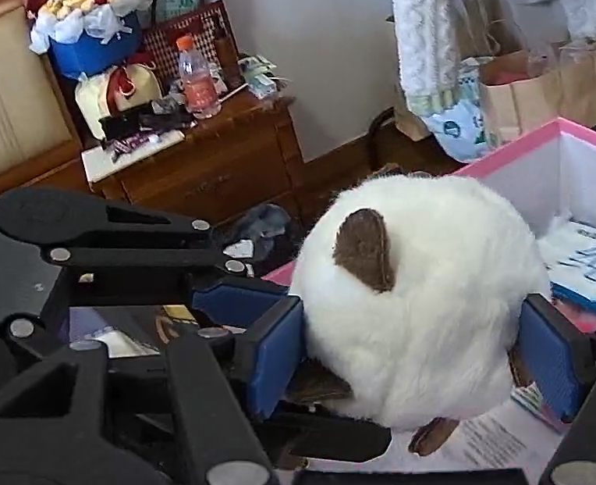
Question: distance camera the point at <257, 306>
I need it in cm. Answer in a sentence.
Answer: In camera coordinates, the point at <257, 306> has a depth of 21 centimetres.

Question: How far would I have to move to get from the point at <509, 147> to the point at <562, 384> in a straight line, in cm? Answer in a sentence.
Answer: As the crow flies, the point at <509, 147> to the point at <562, 384> is 33 centimetres.

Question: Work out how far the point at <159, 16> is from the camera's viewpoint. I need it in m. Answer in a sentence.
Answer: The point at <159, 16> lies at roughly 1.26 metres from the camera.

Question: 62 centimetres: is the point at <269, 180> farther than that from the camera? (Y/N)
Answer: Y

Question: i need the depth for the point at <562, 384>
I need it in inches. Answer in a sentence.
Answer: The point at <562, 384> has a depth from the camera of 4 inches.

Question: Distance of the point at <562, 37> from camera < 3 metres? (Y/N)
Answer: Y

